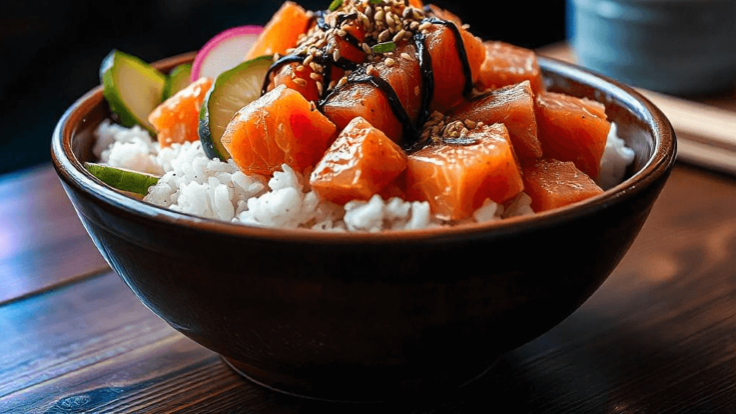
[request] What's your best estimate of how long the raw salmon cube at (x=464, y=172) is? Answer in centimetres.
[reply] Around 2.7 centimetres long.
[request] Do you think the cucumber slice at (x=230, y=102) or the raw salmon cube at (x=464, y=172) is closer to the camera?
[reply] Closer: the raw salmon cube
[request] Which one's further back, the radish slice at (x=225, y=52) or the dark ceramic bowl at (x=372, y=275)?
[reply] It would be the radish slice.
